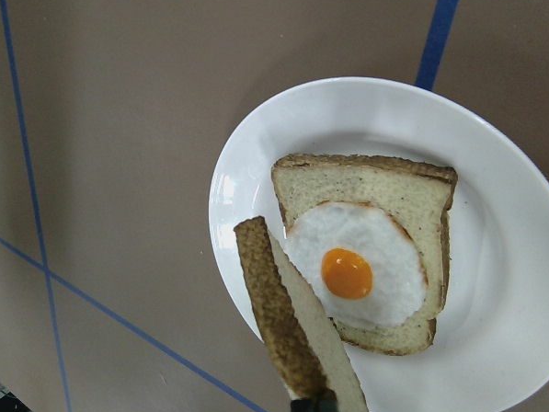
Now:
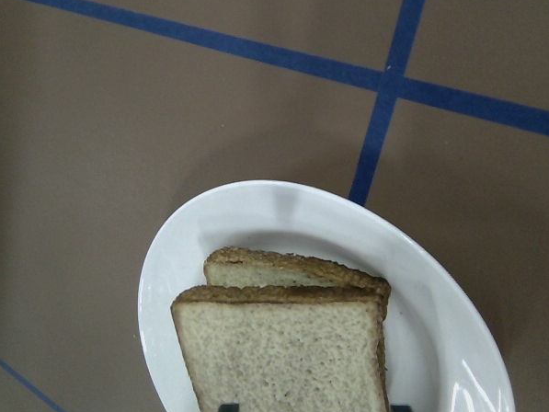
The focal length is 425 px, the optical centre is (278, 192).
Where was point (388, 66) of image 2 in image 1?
out of view
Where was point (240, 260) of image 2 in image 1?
[307, 163]
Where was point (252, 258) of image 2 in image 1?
[318, 160]
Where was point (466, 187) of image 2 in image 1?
[535, 70]
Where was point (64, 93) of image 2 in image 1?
[121, 21]
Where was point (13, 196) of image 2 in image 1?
[78, 130]
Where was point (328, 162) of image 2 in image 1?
[391, 60]
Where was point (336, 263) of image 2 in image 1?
[401, 158]
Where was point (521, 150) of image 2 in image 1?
out of view
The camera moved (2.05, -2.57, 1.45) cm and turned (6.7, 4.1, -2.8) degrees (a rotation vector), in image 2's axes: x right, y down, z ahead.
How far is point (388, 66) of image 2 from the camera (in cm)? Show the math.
Match in image 1: out of view, so can't triangulate
Depth ≈ 20.7 cm
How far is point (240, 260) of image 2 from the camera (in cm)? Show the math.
Match in image 1: (307, 163)
Lens distortion: small
Corrected for the turn = (307, 163) rotated by (-6.7, -4.1, 2.8) degrees = (277, 213)
Parallax in y = 213 - 260 = -47 px
Pixels from centre = 213 - 192 = 21 px
Depth = (focal length × move down - pixels from centre × move ahead) / parallax = (425 × (-2.57) - 21 × 1.45) / (-47) = (-1092.25 - 30.45) / (-47) = -1122.7 / (-47) = 23.9 cm
